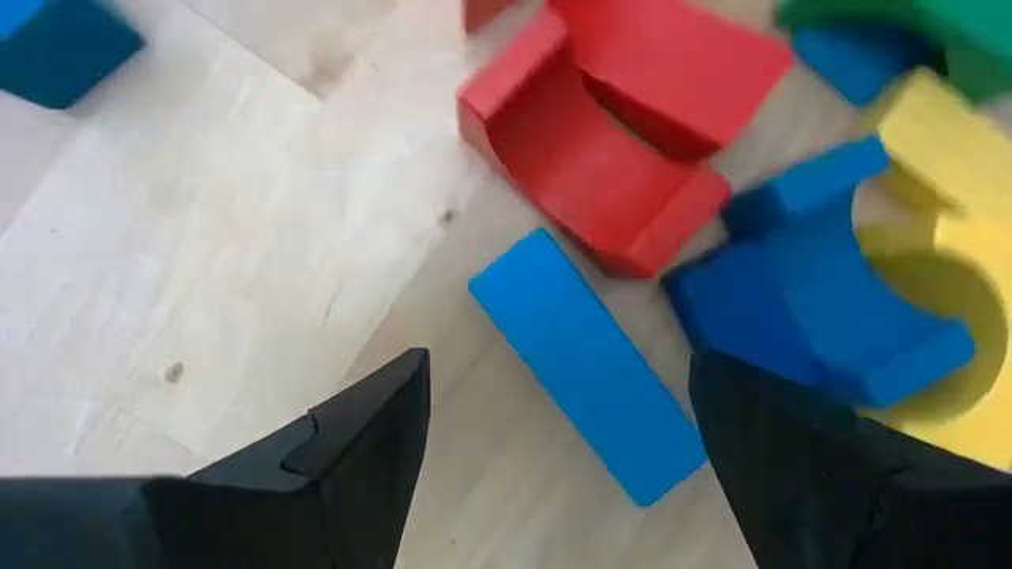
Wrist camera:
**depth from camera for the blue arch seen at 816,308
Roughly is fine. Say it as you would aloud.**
thirteen centimetres

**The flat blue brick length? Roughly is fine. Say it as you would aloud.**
seven centimetres

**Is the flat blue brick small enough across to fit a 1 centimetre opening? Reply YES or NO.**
NO

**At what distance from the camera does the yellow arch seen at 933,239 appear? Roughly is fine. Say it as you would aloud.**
twelve centimetres

